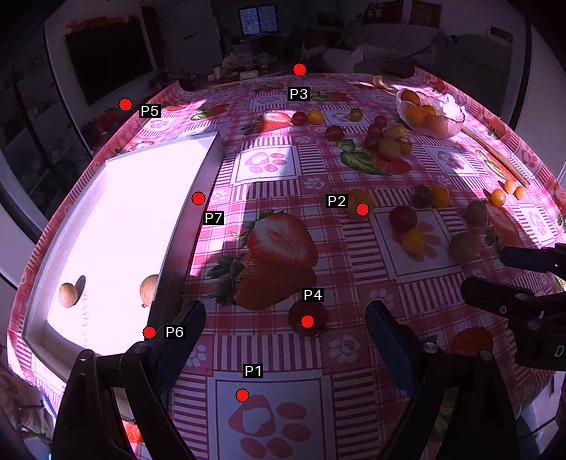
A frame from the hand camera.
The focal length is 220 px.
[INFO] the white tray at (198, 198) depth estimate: 176 mm
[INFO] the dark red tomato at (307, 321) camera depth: 115 mm
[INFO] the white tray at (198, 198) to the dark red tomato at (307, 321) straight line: 134 mm
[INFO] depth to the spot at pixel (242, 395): 104 mm
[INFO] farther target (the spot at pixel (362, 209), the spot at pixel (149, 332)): The spot at pixel (362, 209)
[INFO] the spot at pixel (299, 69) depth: 2605 mm
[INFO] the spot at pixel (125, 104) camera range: 1807 mm
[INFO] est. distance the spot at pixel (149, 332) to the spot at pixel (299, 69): 3718 mm
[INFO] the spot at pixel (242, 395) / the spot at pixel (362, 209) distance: 153 mm
